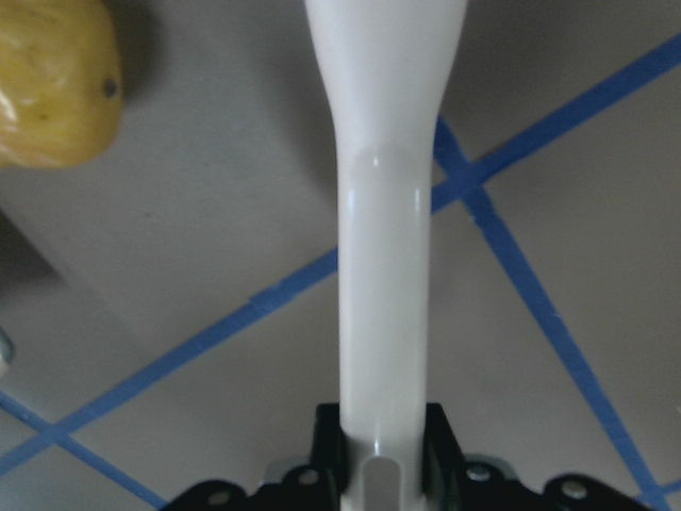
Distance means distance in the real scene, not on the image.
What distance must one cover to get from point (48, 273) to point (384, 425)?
15.3cm

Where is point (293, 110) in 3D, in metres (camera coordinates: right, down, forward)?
(-0.019, -0.049, 0.171)

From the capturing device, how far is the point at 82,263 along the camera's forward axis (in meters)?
0.200

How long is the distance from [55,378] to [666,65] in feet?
0.928

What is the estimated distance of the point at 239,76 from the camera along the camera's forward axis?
0.165m

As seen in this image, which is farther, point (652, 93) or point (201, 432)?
point (201, 432)

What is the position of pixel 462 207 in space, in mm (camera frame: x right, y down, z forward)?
(45, -18, 192)

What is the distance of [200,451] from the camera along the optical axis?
0.261 meters

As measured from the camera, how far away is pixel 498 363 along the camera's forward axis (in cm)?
23.4

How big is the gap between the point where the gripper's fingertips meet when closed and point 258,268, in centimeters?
8.4

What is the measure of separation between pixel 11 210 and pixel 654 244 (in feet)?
0.838

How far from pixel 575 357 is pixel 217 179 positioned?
18.1 centimetres

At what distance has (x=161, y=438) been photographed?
0.836ft

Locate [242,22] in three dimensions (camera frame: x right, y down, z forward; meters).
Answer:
(-0.033, -0.073, 0.156)

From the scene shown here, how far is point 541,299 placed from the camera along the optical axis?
214 millimetres

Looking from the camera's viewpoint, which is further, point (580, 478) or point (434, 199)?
point (434, 199)

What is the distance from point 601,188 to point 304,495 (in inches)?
6.14

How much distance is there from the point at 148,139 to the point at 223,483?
0.121m

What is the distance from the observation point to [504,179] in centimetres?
18.6

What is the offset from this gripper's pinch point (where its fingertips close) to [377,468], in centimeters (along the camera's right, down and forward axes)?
(-0.2, 0.1, -2.1)

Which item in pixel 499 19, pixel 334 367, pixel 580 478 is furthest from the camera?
pixel 334 367

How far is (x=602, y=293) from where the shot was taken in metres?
0.213

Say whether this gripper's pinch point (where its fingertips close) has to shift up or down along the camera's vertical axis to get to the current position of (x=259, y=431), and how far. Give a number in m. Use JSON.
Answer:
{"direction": "down", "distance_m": 0.033}

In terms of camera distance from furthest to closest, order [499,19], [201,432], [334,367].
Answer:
[201,432]
[334,367]
[499,19]

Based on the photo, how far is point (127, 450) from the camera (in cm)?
26.0

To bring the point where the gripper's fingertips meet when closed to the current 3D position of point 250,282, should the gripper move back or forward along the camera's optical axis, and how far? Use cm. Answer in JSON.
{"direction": "forward", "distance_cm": 4.8}
